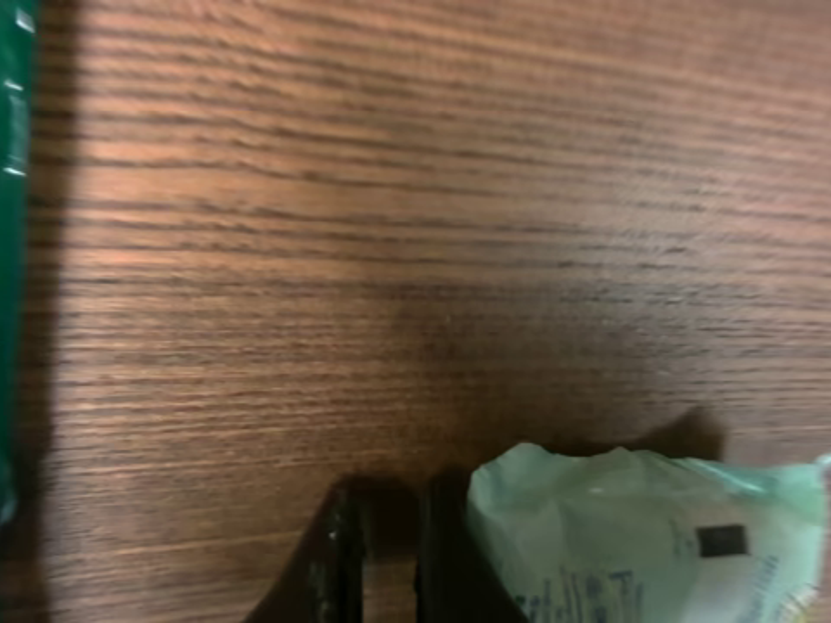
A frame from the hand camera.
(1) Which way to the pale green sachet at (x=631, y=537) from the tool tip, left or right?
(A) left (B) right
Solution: B
